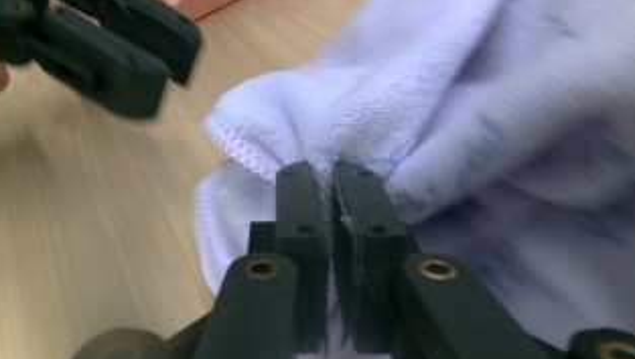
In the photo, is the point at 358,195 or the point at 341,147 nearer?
the point at 358,195

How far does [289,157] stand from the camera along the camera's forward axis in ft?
0.417

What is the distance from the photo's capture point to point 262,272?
0.233 ft

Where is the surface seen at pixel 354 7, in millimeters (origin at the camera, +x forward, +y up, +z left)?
(256, 100, -21)

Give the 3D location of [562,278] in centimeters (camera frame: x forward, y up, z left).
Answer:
(12.3, -2.7, -6.5)

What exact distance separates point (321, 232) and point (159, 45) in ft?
0.360

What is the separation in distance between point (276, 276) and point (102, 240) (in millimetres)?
147

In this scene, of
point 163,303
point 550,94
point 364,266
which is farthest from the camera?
point 163,303

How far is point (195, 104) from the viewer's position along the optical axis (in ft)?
0.748

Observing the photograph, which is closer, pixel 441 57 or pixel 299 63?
pixel 441 57

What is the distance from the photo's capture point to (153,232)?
183 mm

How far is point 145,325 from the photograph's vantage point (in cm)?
15.9

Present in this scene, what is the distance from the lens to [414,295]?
2.59 inches

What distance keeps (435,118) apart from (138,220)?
5.26 inches

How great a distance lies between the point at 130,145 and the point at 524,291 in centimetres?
18.4

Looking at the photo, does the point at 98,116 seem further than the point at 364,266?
Yes

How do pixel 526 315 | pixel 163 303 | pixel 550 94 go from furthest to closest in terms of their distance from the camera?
pixel 163 303, pixel 526 315, pixel 550 94

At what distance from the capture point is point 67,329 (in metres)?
0.163

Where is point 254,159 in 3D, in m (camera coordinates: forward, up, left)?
(0.133, 0.006, 0.019)

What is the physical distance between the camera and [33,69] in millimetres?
278

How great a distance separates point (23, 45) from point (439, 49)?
4.84 inches

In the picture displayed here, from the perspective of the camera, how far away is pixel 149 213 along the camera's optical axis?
7.45 inches

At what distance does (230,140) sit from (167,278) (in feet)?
0.225
